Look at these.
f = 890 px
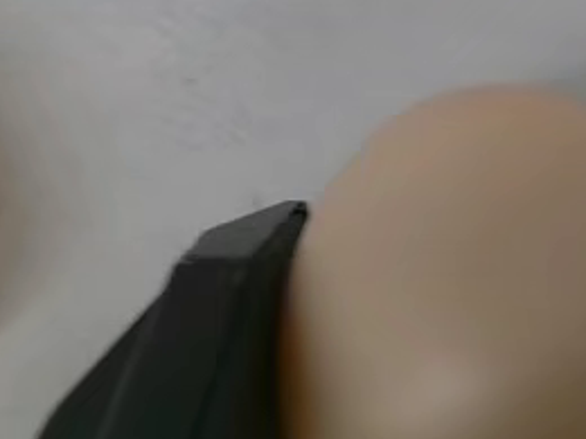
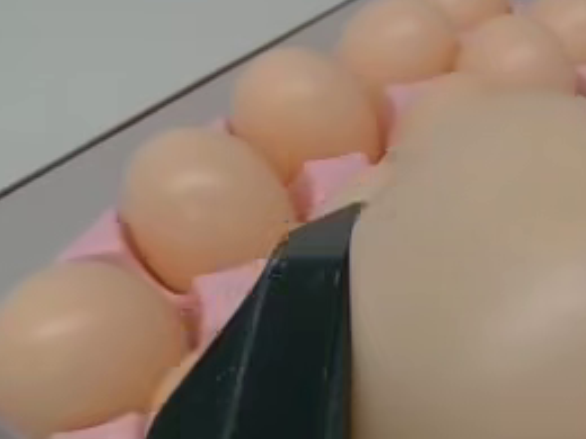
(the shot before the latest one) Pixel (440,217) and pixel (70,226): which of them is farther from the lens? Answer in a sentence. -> Between pixel (70,226) and pixel (440,217), the one that lies farther from the camera is pixel (70,226).
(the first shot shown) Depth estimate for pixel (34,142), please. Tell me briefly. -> The photo places pixel (34,142) at a depth of 12.1 cm.
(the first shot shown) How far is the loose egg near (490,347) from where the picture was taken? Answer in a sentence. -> The loose egg near (490,347) lies at roughly 7.1 cm from the camera.
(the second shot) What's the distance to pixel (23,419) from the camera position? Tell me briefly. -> In camera coordinates, pixel (23,419) has a depth of 18.3 cm.
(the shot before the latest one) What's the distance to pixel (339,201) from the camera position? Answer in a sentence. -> Relative to the camera, pixel (339,201) sits at a depth of 8.4 cm.
